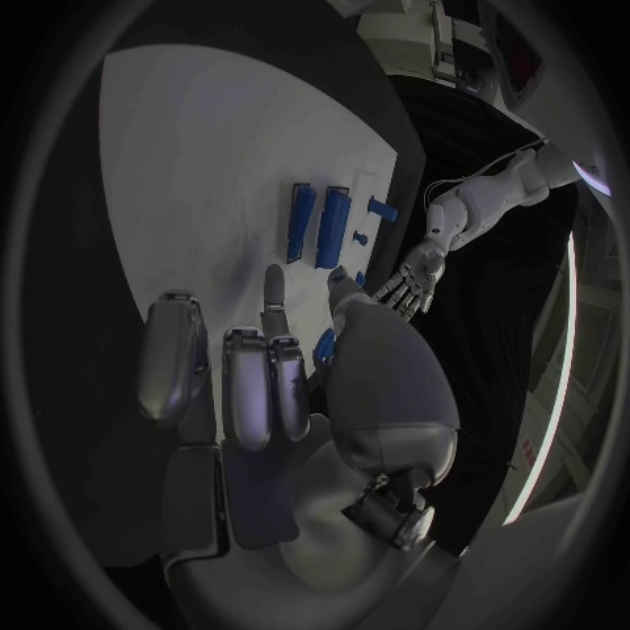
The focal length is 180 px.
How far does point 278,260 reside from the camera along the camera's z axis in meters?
0.156

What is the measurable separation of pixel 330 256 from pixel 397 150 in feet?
0.878

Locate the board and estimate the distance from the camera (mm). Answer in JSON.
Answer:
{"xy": [197, 172], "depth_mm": 73}

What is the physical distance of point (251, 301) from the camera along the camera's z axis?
0.486 feet

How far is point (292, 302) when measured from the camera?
0.199m

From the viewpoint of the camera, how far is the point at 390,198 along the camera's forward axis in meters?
0.329

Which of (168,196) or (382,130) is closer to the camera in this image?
(168,196)

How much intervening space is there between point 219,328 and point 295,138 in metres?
0.134

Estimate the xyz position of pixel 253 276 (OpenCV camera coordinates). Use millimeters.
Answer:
(-46, -25, 140)

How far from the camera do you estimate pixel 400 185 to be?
35.4 centimetres

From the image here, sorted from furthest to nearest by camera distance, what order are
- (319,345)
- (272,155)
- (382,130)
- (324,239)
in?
(319,345), (382,130), (324,239), (272,155)

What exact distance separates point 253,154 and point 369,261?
330 millimetres

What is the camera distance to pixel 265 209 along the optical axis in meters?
0.121

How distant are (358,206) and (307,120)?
0.430 feet

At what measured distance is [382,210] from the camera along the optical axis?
229 millimetres

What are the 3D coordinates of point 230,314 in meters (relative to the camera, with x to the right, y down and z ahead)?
(-0.065, 0.000, 0.135)

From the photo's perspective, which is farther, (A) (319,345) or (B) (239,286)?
(A) (319,345)

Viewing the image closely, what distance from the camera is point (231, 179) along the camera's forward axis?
0.091 metres
